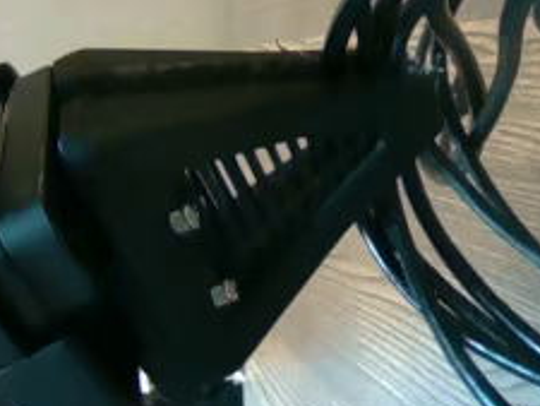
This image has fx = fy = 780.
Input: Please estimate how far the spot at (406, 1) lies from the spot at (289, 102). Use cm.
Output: 3.2cm
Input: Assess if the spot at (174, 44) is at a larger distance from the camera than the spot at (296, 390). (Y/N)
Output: Y
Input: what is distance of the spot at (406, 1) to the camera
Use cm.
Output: 16.1cm
